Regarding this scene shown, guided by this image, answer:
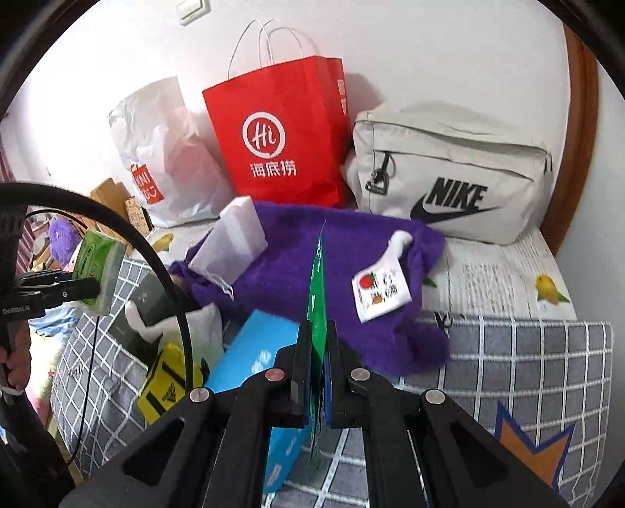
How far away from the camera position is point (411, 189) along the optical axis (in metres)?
0.31

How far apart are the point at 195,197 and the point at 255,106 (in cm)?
22.4

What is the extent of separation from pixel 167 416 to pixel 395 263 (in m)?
0.26

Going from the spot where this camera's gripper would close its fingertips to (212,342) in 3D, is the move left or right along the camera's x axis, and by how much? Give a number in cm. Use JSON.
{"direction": "left", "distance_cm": 12.4}

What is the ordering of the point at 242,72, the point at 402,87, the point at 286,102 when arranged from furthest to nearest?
the point at 242,72 > the point at 402,87 > the point at 286,102

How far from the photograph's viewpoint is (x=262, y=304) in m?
0.30

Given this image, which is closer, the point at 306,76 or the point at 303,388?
the point at 303,388

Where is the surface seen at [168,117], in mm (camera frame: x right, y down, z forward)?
(-281, -278, 320)

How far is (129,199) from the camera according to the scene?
725 mm

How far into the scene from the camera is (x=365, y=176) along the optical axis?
0.35 metres

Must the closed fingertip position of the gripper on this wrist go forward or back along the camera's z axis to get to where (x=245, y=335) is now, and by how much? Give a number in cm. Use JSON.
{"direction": "forward", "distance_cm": 8.0}

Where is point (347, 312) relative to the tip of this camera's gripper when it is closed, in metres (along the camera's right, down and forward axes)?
(0.032, 0.017, 0.142)

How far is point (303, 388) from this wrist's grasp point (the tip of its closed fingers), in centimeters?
5.8

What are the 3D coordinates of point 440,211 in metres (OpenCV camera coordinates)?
(0.177, -0.077, 0.309)

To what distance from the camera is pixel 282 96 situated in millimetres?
295

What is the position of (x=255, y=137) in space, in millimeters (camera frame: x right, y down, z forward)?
(-107, -219, 359)

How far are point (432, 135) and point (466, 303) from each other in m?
0.23

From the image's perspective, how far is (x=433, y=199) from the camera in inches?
11.93

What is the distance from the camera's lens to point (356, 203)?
431 mm

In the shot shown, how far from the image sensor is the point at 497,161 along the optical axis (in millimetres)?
253

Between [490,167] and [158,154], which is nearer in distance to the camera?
[490,167]

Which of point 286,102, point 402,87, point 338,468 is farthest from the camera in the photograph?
point 402,87

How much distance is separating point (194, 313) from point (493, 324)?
34.0 cm

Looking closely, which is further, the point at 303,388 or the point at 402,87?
the point at 402,87

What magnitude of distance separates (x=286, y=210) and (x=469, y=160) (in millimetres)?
307

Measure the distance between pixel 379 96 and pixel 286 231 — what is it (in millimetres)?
309

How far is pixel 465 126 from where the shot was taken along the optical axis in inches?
10.43
